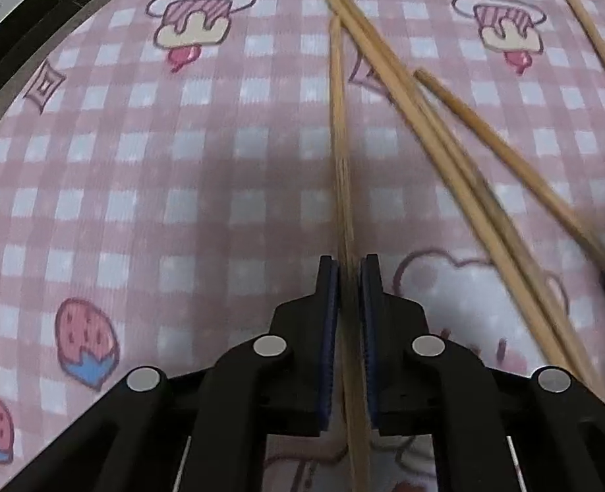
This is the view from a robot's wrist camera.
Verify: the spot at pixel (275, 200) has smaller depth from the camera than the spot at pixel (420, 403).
No.
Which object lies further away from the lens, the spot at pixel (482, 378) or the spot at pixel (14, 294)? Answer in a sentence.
Comparing how far the spot at pixel (482, 378) and the spot at pixel (14, 294) are from the camera, the farther is the spot at pixel (14, 294).
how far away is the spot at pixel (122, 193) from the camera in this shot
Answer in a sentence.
The photo places the spot at pixel (122, 193) at a depth of 13.9 cm.
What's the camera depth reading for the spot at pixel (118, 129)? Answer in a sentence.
Looking through the camera, the spot at pixel (118, 129) is about 14.6 cm away.
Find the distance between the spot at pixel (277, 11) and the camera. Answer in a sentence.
The range from the camera to the spot at pixel (277, 11) is 16.1 cm.
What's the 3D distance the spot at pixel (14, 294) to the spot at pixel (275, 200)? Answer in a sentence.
The actual distance between the spot at pixel (14, 294) and the spot at pixel (275, 200) is close to 11.0 cm.
